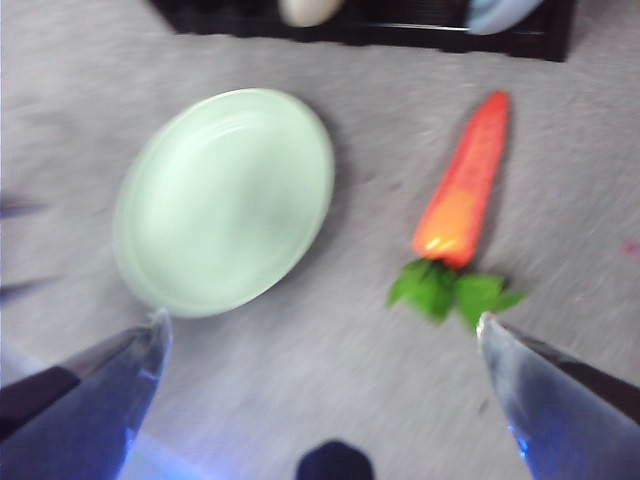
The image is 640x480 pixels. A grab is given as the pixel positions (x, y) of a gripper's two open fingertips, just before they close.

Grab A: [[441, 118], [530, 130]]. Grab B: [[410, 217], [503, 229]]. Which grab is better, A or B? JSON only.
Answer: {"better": "B", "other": "off_balance"}

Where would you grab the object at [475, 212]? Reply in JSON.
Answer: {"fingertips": [[427, 189], [504, 212]]}

